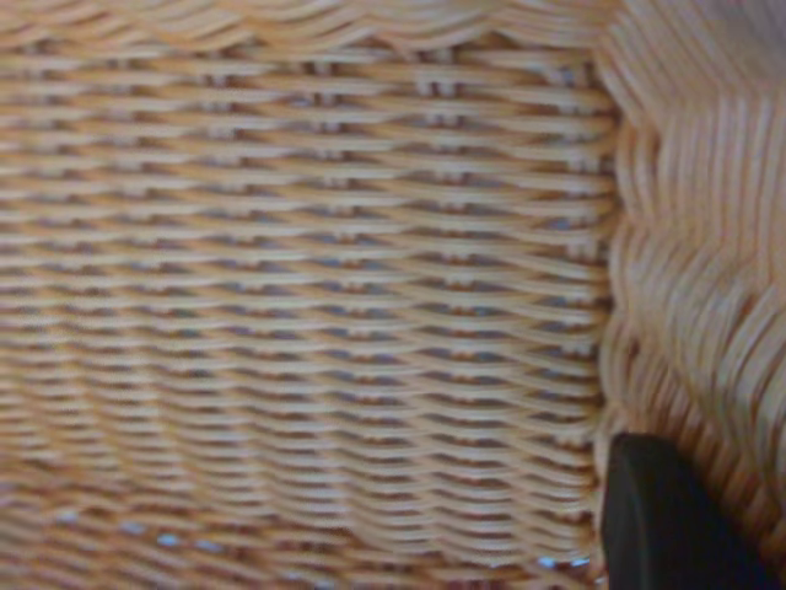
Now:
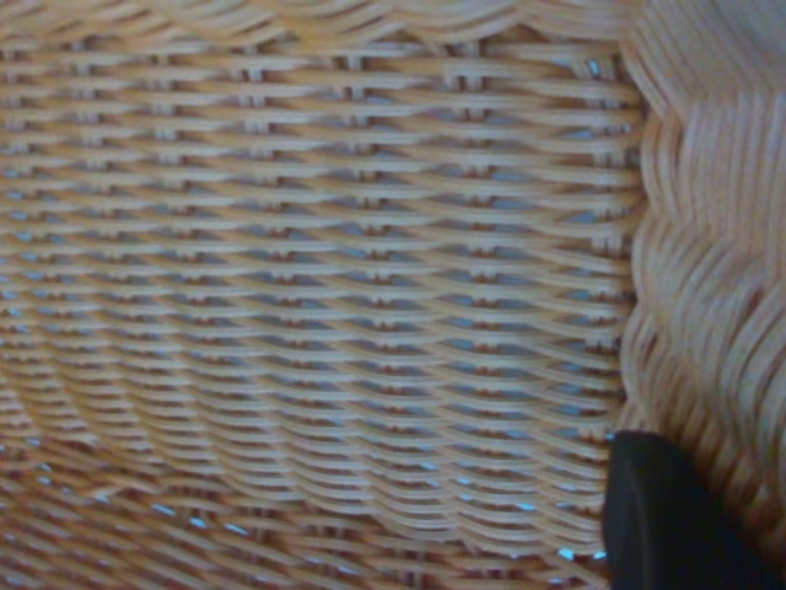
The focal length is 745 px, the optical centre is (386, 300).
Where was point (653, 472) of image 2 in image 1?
on the gripper
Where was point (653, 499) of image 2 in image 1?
on the gripper
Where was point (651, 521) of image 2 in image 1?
on the gripper
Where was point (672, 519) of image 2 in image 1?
on the gripper
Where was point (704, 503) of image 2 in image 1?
on the gripper
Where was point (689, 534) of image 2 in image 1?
on the gripper
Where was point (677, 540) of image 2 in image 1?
on the gripper
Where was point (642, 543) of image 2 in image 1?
on the gripper
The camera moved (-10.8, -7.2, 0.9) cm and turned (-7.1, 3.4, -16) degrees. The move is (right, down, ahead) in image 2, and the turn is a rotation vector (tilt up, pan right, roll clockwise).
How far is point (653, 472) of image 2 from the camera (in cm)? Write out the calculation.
Match in image 1: it moves with the camera, so can't triangulate
Depth ≈ 10.8 cm
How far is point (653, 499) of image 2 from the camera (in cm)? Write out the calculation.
Match in image 1: it moves with the camera, so can't triangulate
Depth ≈ 10.1 cm
